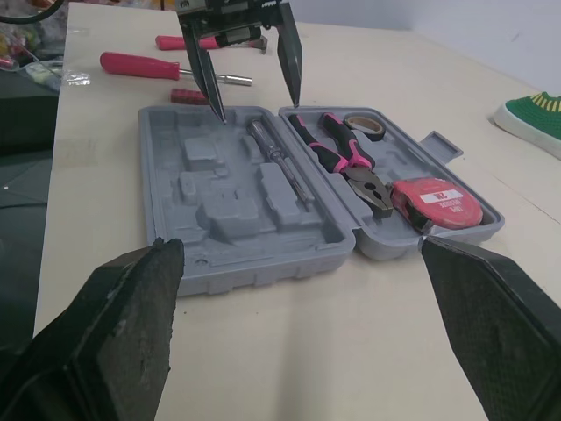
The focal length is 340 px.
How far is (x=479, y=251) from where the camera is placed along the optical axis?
7.8 cm

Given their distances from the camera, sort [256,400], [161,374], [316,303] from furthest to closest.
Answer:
[316,303], [256,400], [161,374]

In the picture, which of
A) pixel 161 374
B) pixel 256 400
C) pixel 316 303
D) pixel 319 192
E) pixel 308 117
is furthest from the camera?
pixel 308 117

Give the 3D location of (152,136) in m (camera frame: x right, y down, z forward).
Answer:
(-0.104, -0.061, 0.276)

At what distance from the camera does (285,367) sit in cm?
15.9

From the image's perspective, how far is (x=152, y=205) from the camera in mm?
206

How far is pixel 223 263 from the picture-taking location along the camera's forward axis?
0.585ft

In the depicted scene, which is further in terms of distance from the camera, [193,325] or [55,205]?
[55,205]

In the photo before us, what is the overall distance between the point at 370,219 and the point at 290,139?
4.01 inches

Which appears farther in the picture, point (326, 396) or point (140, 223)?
point (140, 223)

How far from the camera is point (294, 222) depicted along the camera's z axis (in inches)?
8.70

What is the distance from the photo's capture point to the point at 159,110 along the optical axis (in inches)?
11.50

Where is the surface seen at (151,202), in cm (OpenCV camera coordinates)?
(-7.9, -0.6, 20.9)

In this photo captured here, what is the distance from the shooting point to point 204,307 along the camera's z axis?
0.573ft

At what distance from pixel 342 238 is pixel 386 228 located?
44 mm

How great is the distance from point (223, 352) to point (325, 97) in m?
0.350

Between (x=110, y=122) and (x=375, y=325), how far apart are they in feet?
0.889

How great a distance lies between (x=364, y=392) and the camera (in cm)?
15.5

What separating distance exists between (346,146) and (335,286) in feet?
0.486

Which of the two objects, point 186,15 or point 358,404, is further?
point 186,15

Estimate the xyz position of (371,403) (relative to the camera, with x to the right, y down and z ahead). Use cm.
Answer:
(3.9, 8.5, 15.1)

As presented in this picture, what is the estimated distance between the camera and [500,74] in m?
0.676

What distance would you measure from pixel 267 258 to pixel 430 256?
105 mm
